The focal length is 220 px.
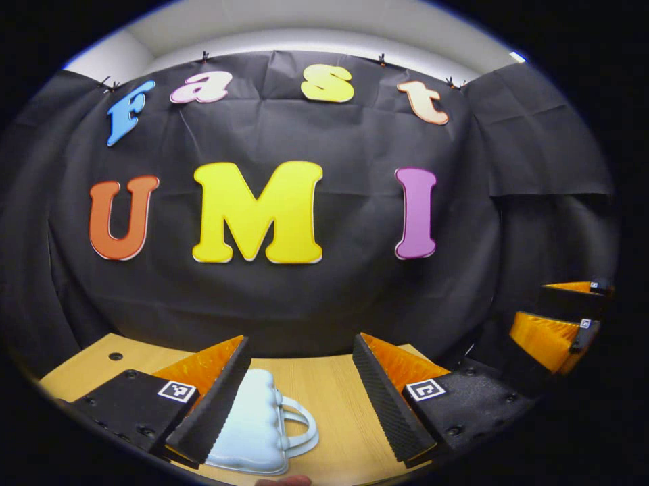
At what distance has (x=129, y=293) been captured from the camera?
0.43 metres

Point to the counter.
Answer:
[335,412]

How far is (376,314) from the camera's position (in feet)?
1.92

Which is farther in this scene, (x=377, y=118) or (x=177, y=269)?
(x=377, y=118)

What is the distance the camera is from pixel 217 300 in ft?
1.60

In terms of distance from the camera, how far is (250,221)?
0.50m

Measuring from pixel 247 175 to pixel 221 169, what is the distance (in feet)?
0.25

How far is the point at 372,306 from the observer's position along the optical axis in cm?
57.7

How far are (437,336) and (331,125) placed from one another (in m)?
0.86

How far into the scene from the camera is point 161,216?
456 mm

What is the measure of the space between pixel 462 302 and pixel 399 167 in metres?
0.56

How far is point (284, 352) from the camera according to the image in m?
0.54

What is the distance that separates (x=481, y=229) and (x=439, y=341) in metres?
0.48

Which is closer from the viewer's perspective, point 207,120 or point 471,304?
point 207,120

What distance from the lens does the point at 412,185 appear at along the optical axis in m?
0.57

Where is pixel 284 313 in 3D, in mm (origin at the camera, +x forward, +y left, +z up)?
(524, 101, -209)

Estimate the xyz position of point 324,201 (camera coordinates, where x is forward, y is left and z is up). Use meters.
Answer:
(0.535, -0.002, 0.120)

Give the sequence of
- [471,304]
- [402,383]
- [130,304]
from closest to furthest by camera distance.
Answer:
[402,383] < [130,304] < [471,304]
